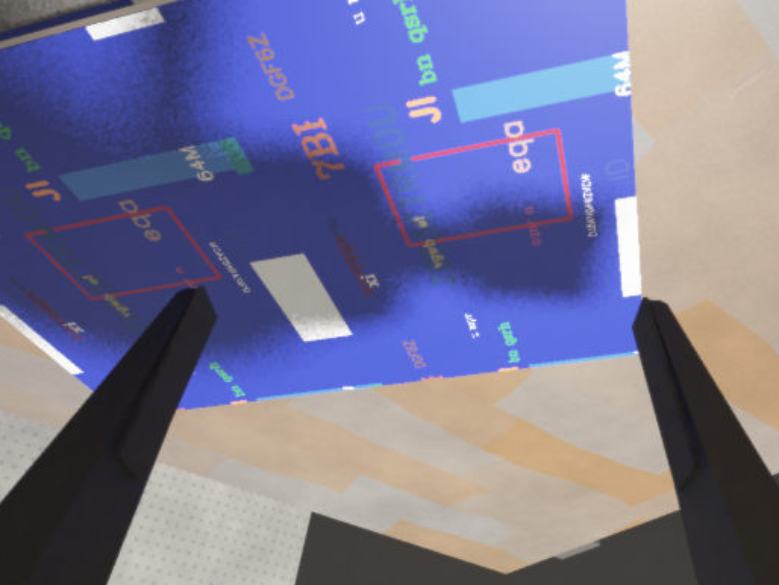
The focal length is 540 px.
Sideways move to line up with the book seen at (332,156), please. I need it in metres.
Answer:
Left: 0.021 metres
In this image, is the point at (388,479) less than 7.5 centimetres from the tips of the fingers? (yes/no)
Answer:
No
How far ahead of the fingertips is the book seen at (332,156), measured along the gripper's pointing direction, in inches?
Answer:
About 1.1 inches
